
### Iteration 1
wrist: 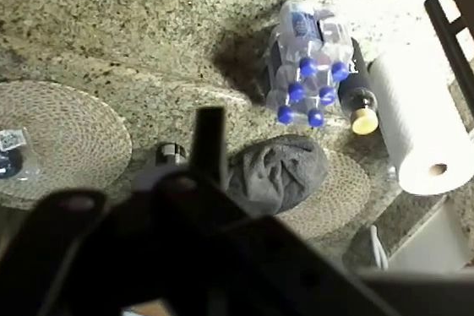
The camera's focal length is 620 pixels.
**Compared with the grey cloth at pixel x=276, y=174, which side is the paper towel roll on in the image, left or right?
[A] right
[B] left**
A

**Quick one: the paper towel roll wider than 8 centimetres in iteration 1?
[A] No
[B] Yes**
B


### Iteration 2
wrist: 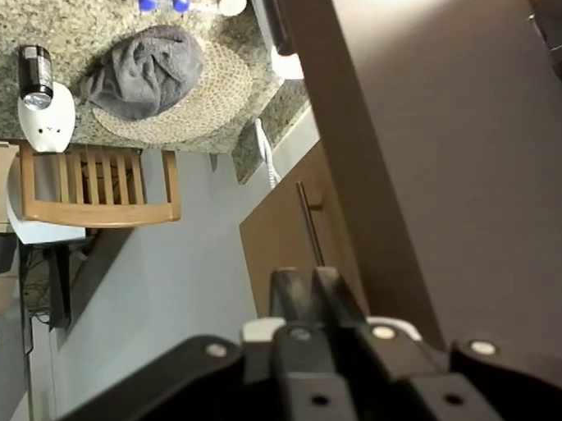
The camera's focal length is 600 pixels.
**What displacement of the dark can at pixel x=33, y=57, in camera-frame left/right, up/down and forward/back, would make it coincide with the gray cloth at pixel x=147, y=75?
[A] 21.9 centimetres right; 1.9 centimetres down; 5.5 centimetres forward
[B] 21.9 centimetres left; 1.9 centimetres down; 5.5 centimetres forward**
A

